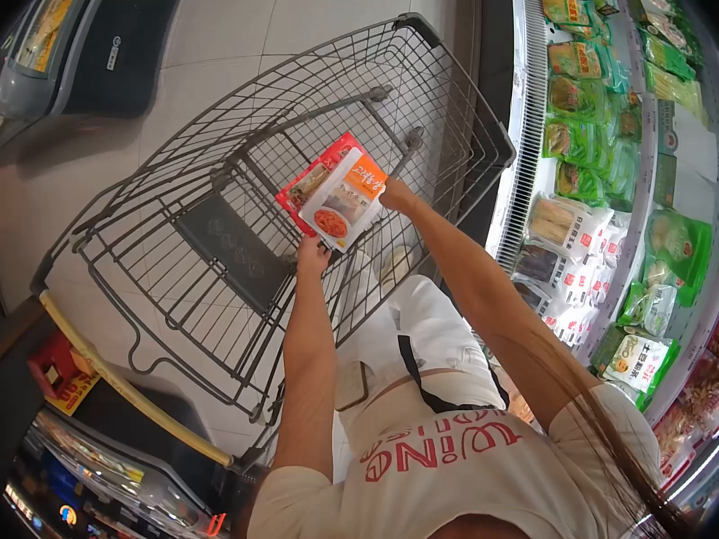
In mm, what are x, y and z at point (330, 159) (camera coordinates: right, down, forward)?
(-74, -280, 664)

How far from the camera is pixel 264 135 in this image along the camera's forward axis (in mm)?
637

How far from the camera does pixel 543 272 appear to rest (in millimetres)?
748

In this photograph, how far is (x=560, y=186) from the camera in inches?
27.98

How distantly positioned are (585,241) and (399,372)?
2.205 feet

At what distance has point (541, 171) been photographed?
2.306 feet

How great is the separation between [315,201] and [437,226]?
1.214 ft

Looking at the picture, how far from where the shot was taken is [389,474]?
7.58 inches

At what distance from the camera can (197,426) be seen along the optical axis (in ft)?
5.514

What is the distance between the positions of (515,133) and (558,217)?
0.937 ft

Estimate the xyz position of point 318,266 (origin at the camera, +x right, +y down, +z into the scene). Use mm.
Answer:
(-84, -6, 560)

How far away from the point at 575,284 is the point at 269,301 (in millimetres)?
879

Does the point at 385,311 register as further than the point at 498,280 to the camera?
Yes

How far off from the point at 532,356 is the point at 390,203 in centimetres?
36.0

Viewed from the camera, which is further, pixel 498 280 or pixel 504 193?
pixel 504 193

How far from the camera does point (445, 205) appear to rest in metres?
1.100

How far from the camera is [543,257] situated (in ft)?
2.422

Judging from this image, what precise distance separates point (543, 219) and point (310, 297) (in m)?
0.722

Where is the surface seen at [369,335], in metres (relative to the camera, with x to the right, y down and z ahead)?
(0.022, 0.143, 0.587)

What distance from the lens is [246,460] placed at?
1.254 ft
